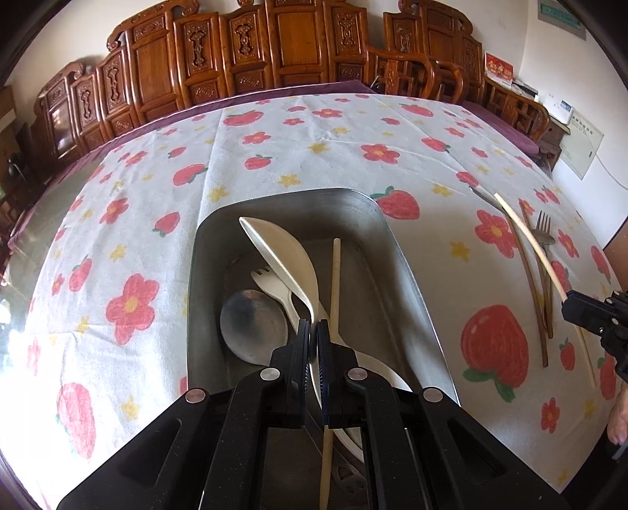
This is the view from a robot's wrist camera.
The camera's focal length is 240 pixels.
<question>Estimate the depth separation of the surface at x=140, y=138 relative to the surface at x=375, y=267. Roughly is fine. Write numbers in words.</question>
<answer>twenty-three centimetres</answer>
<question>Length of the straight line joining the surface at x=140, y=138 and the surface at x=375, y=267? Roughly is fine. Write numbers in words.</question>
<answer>sixty-one centimetres</answer>
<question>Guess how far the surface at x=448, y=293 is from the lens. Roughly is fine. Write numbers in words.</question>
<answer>eighteen centimetres</answer>
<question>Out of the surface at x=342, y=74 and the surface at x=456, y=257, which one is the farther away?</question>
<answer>the surface at x=342, y=74</answer>
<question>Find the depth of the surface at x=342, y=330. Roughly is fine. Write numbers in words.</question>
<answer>sixteen centimetres</answer>
